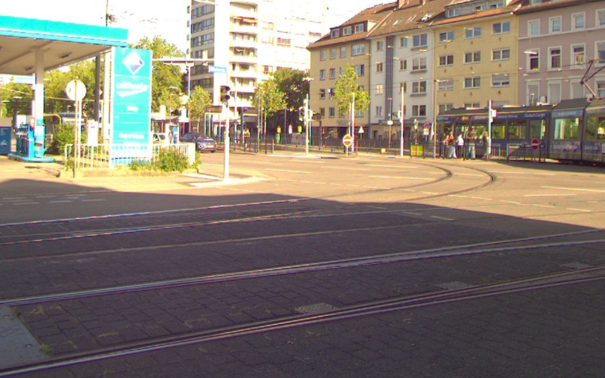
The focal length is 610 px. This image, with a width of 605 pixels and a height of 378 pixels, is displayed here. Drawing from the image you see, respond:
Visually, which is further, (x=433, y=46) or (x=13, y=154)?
(x=433, y=46)

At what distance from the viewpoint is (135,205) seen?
1037 centimetres

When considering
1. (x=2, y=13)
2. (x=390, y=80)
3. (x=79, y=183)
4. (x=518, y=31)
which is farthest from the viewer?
(x=390, y=80)

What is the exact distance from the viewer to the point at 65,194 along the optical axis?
41.4ft

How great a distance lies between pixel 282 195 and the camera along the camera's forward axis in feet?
42.2

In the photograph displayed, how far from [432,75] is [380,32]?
10295 mm

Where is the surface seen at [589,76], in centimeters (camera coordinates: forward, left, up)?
(6076, -2644, 1034)

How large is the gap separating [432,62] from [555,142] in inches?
1560

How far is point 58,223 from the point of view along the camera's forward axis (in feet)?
26.9

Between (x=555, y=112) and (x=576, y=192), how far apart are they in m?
22.9

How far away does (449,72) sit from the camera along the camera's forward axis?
72.6 metres

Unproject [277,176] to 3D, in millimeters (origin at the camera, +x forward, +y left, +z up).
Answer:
(19053, 844, 384)

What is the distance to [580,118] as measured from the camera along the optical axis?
1353 inches

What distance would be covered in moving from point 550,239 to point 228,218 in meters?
4.37

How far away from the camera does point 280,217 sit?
9.56 meters

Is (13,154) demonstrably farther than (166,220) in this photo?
Yes

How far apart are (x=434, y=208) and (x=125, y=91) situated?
1157cm

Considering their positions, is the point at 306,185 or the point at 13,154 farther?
the point at 13,154

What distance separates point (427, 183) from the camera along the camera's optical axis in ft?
55.3

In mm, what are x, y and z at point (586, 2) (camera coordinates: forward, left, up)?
(60413, -26436, 17046)

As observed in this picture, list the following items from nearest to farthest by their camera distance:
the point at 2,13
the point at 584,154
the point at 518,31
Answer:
the point at 2,13 < the point at 584,154 < the point at 518,31

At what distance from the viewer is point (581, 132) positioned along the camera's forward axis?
34.2 m

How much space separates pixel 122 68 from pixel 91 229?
12003mm
